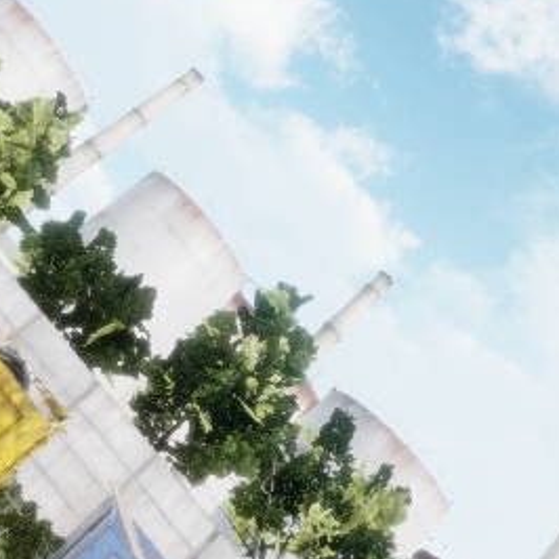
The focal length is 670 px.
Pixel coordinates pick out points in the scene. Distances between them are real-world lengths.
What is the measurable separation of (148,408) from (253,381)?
383 cm

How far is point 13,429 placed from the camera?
47.6ft

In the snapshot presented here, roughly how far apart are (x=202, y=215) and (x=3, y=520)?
38301mm

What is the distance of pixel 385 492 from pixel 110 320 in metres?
12.3

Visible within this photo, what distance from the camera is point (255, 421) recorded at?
2525cm

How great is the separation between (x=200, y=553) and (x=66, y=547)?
5.27m

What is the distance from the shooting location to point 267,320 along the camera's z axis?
26873 mm

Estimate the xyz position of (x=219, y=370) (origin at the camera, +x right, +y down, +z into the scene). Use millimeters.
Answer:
(-2149, 2942, 24292)

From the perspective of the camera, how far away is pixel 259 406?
25.0 metres

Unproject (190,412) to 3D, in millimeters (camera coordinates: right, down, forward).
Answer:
(-3143, 4343, 24241)

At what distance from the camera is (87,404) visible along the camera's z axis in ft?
71.8

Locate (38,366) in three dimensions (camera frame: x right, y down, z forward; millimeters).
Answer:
(-7619, 2527, 21748)

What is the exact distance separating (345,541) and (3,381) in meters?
13.2

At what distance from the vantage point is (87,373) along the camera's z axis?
22017mm

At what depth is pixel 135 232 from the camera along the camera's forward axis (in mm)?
52948

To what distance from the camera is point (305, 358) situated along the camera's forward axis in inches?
1078

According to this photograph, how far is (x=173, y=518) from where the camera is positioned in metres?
21.9

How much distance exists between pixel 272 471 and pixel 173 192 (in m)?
31.0
